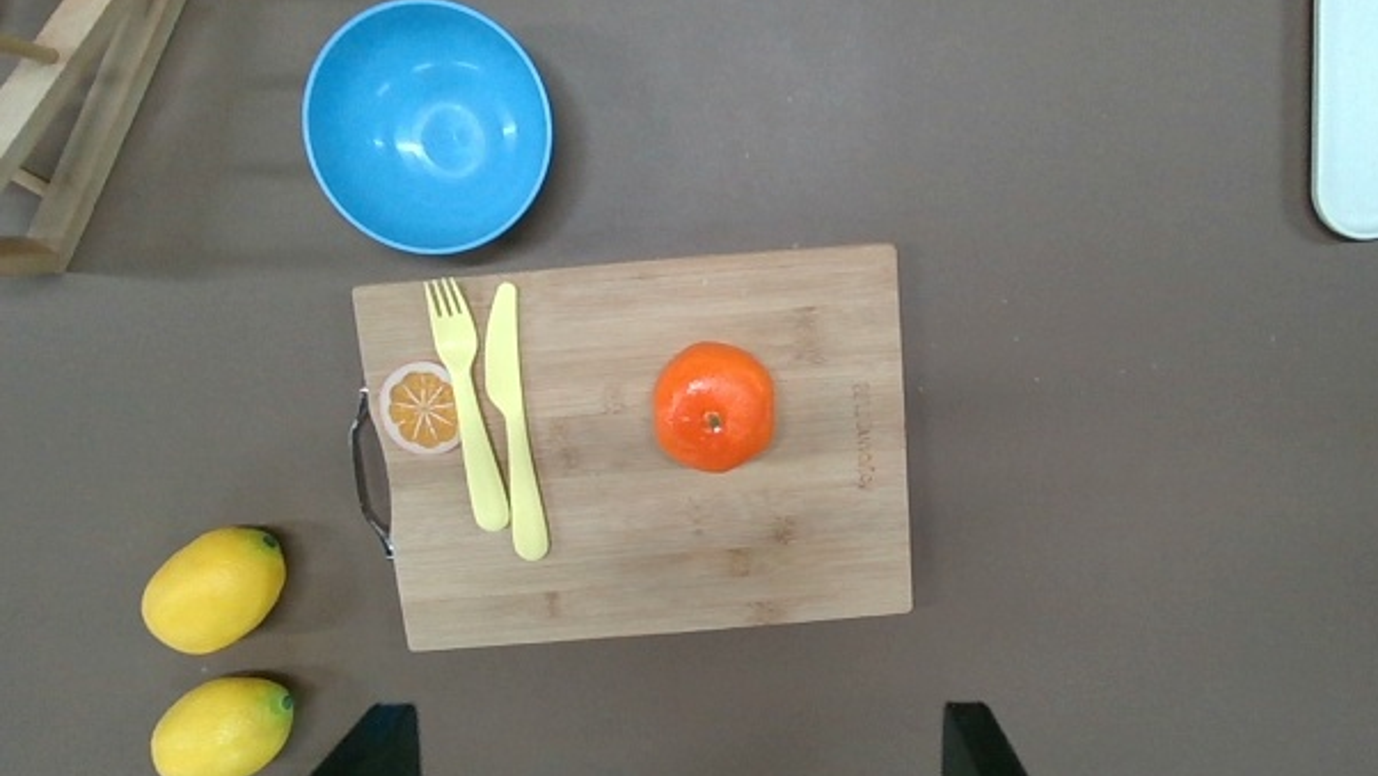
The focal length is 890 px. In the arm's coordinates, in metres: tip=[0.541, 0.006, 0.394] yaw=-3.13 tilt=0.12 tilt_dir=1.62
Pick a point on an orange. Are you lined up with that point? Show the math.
Orange: pixel (715, 390)
Spot straight below the gripper: (717, 376)
Error right in the picture ≈ -0.001 m
Error up in the picture ≈ -0.007 m
Picture right, in the arm's axes = (cos(yaw), sin(yaw)) = (cos(-3.13), sin(-3.13)) = (-1.000, -0.012)
Picture up, in the arm's axes = (-sin(yaw), cos(yaw)) = (0.012, -1.000)
Move = error right * picture right + error up * picture up = -0.001 * (-1.000, -0.012) + (-0.007) * (0.012, -1.000) = (0.001, 0.007) m
New position = tip + move = (0.541, 0.006) + (0.001, 0.007) = (0.542, 0.013) m
Distance to move = sqrt(0.001^2 + 0.007^2) = 0.007 m
Lined up (within 0.02 m)? 0.007 < 0.02, so yes
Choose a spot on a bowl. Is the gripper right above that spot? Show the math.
Bowl: pixel (424, 113)
Spot straight below the gripper: (717, 376)
Error right in the picture ≈ -0.165 m
Error up in the picture ≈ 0.148 m
Picture right, in the arm's axes = (cos(yaw), sin(yaw)) = (cos(-3.13), sin(-3.13)) = (-1.000, -0.012)
Picture up, in the arm's axes = (-sin(yaw), cos(yaw)) = (0.012, -1.000)
Move = error right * picture right + error up * picture up = -0.165 * (-1.000, -0.012) + 0.148 * (0.012, -1.000) = (0.167, -0.146) m
New position = tip + move = (0.541, 0.006) + (0.167, -0.146) = (0.708, -0.140) m
Distance to move = sqrt(0.167^2 + (-0.146)^2) = 0.222 m
Lined up (within 0.02 m)? 0.222 >= 0.02, so no
